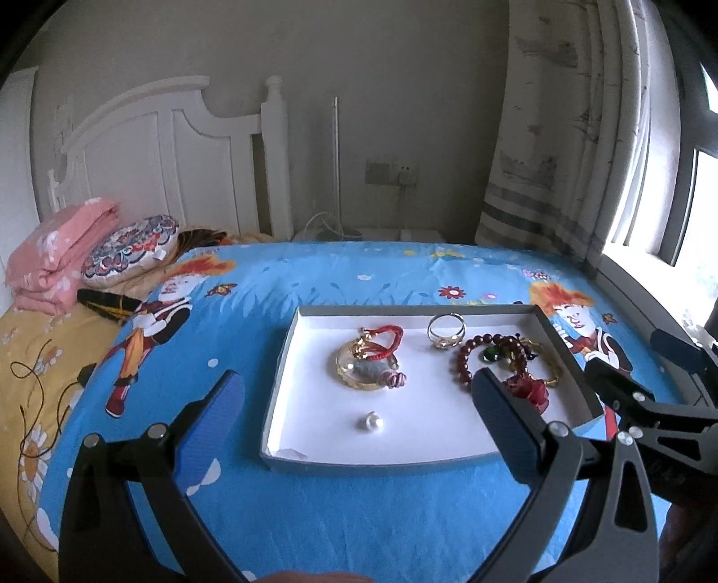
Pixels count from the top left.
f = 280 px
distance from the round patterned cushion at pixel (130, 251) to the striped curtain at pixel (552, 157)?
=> 115.0 cm
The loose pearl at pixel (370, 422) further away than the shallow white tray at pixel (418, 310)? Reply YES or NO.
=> NO
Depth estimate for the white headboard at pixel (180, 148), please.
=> 76.0 cm
